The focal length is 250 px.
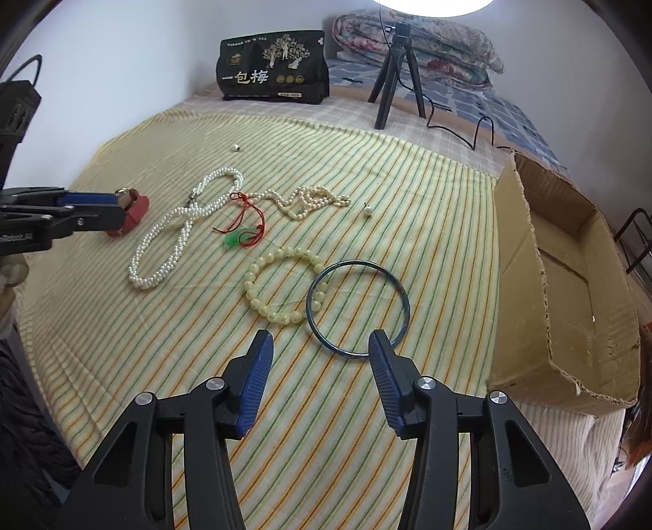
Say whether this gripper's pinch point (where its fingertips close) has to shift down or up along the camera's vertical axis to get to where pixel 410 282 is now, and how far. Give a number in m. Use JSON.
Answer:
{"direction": "up", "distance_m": 0.028}

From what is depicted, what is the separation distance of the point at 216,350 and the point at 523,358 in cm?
18.7

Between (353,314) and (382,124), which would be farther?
(382,124)

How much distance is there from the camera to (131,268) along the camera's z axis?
17.8 cm

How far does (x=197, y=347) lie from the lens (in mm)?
147

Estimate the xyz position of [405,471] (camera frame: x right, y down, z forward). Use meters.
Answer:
(0.049, 0.116, 0.104)

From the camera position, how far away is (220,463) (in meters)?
0.044

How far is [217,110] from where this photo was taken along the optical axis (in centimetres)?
38.0

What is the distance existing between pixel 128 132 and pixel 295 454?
1.921 ft

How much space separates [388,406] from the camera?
0.257 ft

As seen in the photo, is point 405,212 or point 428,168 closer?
point 405,212

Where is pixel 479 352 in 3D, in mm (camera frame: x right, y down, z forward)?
(113, 58, 145)

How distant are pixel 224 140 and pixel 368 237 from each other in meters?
0.252

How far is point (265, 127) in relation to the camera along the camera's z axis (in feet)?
1.030

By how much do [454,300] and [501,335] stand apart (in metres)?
0.047

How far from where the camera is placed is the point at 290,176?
24.5cm

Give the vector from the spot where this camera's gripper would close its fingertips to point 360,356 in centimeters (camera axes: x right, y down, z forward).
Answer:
(2.2, 1.5, 1.5)

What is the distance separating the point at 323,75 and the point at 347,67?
0.571 meters

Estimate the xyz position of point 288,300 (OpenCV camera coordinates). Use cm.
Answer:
(-2.2, 2.0, 16.9)

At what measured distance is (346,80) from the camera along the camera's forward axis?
549 mm

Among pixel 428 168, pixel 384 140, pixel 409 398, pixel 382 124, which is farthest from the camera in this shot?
pixel 382 124

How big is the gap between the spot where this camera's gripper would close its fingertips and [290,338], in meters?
0.032

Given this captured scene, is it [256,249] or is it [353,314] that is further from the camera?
[256,249]

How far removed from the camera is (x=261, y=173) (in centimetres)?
25.1

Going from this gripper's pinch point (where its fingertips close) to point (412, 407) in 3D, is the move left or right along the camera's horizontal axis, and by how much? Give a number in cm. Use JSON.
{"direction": "right", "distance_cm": 2.8}

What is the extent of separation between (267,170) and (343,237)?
0.125 m

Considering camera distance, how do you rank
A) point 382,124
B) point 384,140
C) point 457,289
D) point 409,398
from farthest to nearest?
1. point 382,124
2. point 384,140
3. point 457,289
4. point 409,398
